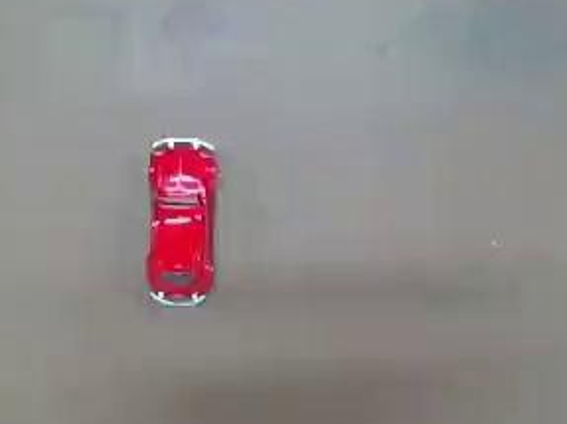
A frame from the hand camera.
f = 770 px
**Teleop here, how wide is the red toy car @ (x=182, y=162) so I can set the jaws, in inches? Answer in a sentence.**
The physical width of the red toy car @ (x=182, y=162) comes out to 1.6 in.

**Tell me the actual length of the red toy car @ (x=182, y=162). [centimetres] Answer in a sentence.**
Physically, the red toy car @ (x=182, y=162) is about 11.6 cm in length.

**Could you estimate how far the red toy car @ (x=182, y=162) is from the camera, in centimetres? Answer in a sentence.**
The depth of the red toy car @ (x=182, y=162) is 51.6 cm.

